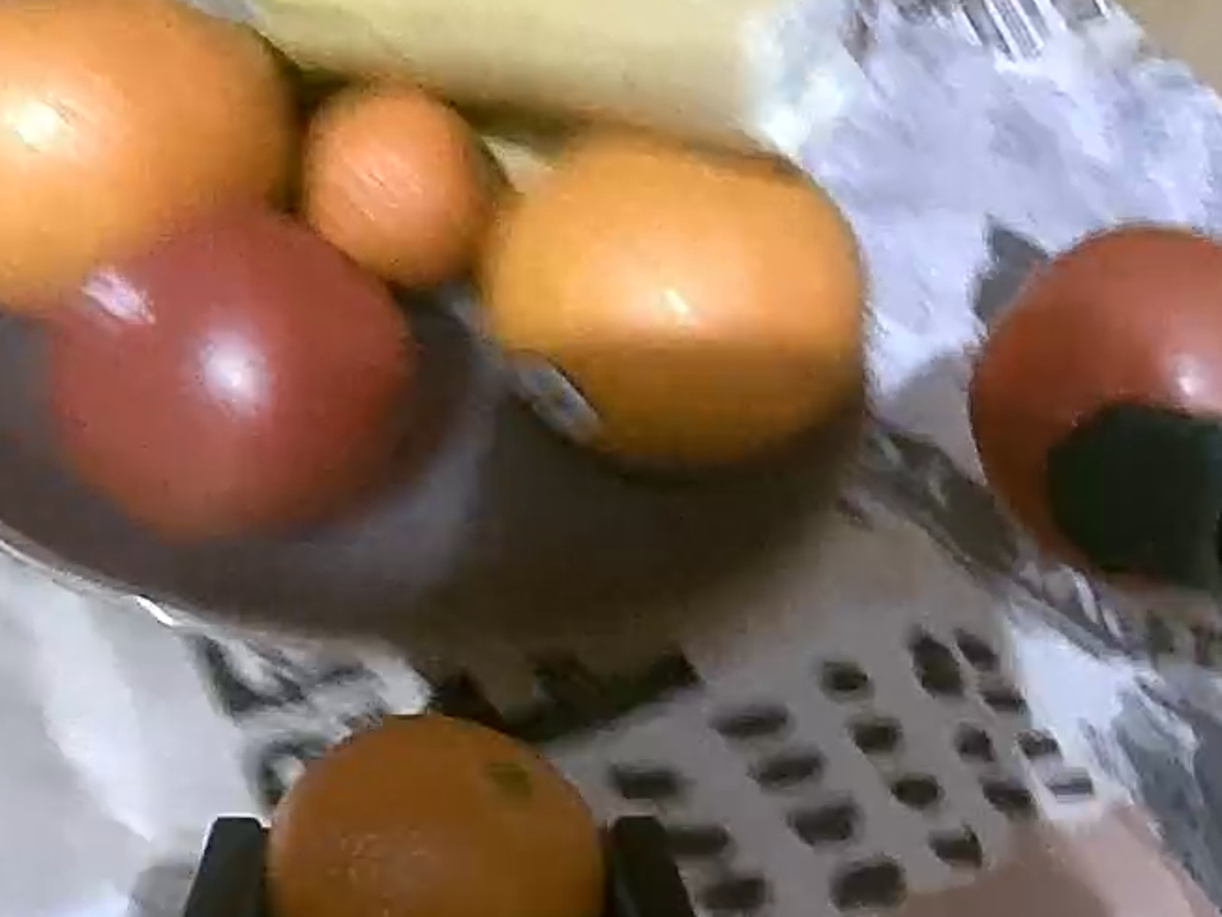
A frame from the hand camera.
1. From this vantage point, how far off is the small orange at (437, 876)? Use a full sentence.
From where the picture was taken, the small orange at (437, 876) is about 10 cm away.
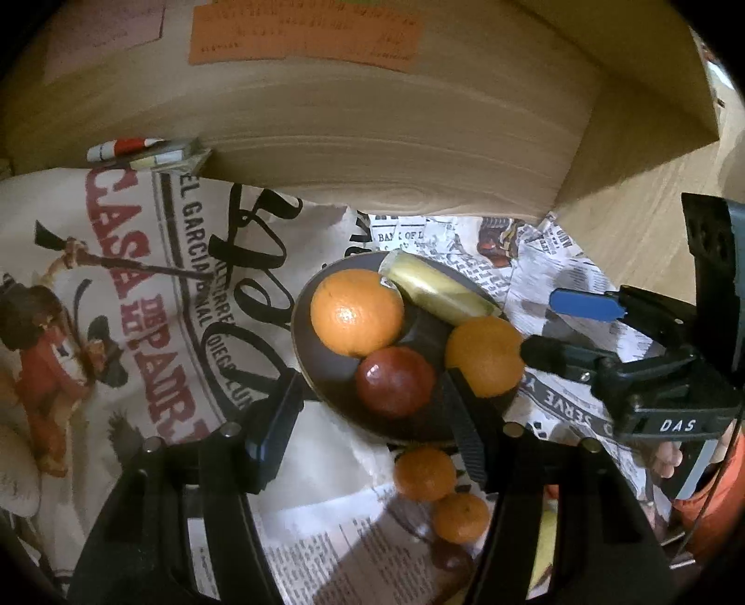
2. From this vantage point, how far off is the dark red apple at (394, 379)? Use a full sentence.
From where the picture was taken, the dark red apple at (394, 379) is about 16 cm away.
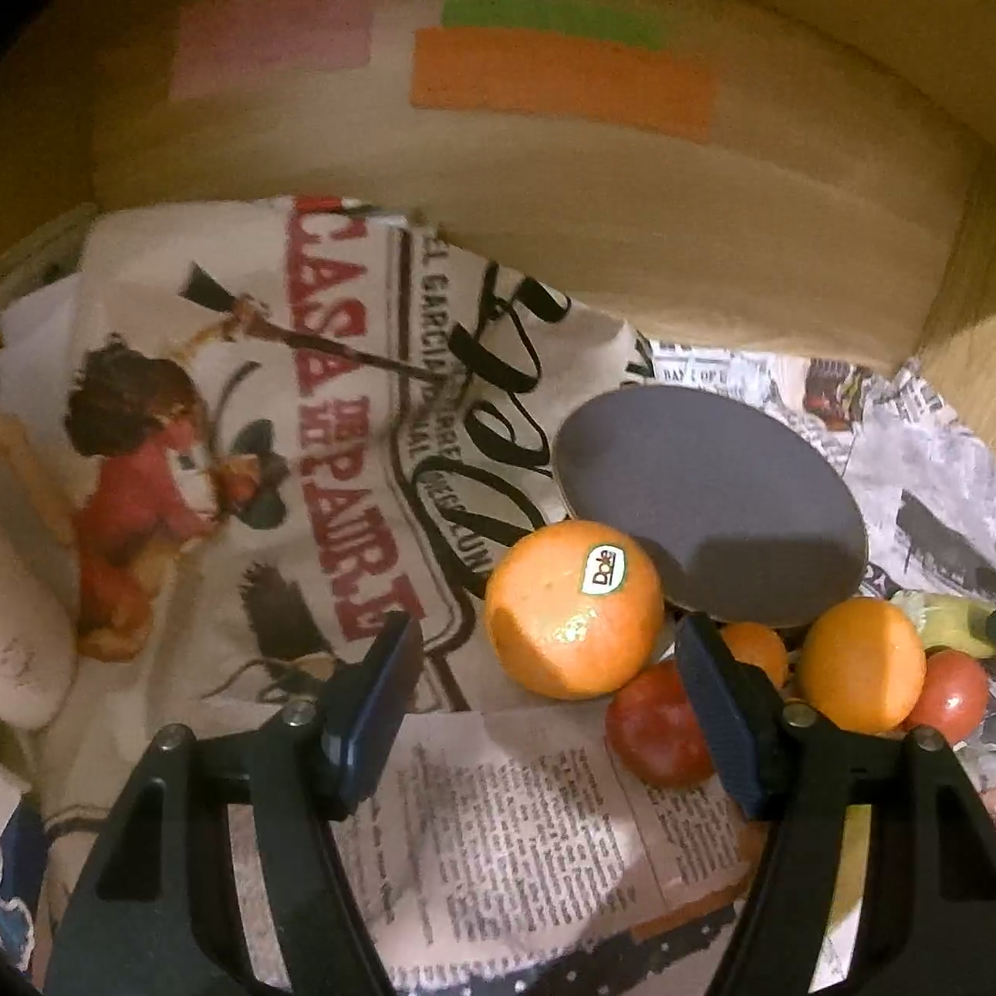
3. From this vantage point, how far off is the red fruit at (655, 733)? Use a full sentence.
From where the picture was taken, the red fruit at (655, 733) is about 14 cm away.
